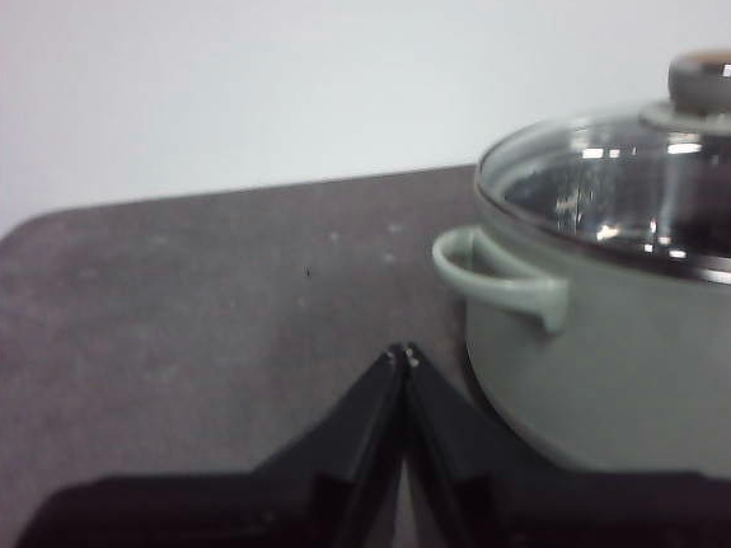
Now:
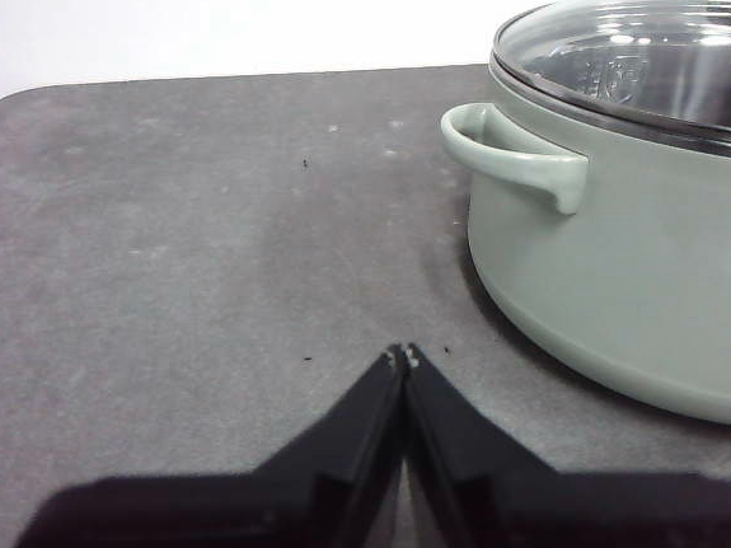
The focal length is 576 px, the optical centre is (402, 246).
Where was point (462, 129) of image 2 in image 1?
[452, 254]
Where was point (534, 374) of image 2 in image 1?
hidden
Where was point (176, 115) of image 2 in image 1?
[185, 231]
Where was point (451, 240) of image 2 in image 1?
[451, 344]
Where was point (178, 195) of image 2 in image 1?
[188, 312]
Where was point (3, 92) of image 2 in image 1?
[19, 216]
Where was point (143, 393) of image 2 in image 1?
hidden
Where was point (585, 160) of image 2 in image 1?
[565, 284]
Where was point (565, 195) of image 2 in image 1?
[550, 316]
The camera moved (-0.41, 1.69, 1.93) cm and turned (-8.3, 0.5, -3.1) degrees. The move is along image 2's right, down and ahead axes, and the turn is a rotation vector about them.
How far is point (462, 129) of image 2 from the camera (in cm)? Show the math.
In image 1: (452, 254)
Lens distortion: small
Without the rotation = (452, 254) rotated by (8.3, -0.5, 3.1) degrees = (449, 173)
Shift in y = 173 − 129 = 44 px
Pixels from centre = 173 − 246 = -73 px
Depth = (focal length × move down − pixels from centre × move ahead) ÷ shift = (576 × 1.69 − (-73) × 1.93) ÷ 44 = (973.44 − (-140.89)) ÷ 44 = 1114.33 ÷ 44 = 25.3 cm
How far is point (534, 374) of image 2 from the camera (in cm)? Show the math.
In image 1: hidden, so can't triangulate
Depth ≈ 29.3 cm
